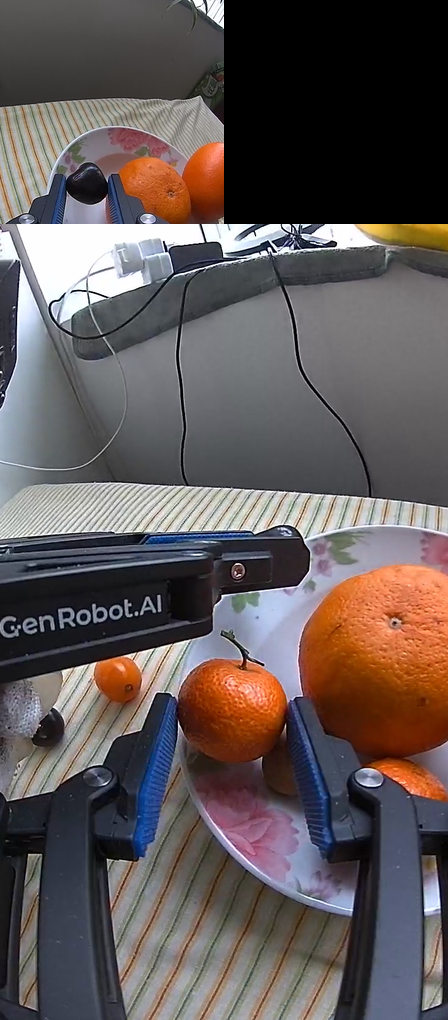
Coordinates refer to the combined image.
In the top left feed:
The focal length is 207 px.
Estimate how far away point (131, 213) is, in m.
0.08
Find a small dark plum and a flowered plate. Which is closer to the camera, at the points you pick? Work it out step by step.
Small dark plum: pixel (86, 188), depth ≈ 11.5 cm
Flowered plate: pixel (87, 146), depth ≈ 18.3 cm
Comparison: 11.5 < 18.3
Closer: small dark plum
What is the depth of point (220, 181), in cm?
14.1
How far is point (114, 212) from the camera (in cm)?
9.0
